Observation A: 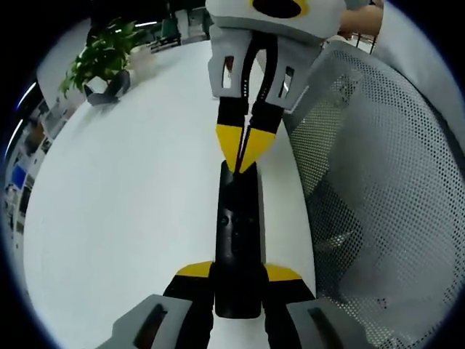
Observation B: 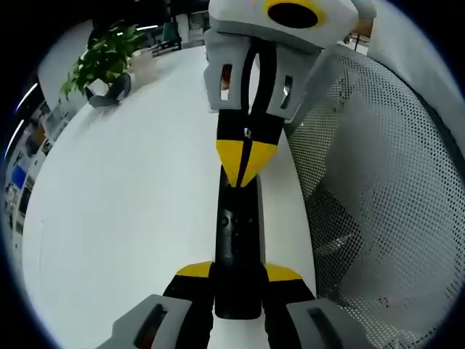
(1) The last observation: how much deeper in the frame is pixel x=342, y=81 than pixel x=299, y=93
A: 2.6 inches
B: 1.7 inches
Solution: B
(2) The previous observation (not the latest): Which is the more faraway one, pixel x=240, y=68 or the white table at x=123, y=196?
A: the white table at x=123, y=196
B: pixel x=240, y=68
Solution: A
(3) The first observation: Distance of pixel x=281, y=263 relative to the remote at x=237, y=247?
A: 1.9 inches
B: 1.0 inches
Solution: A
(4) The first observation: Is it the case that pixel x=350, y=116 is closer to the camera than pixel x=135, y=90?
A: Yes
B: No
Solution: A
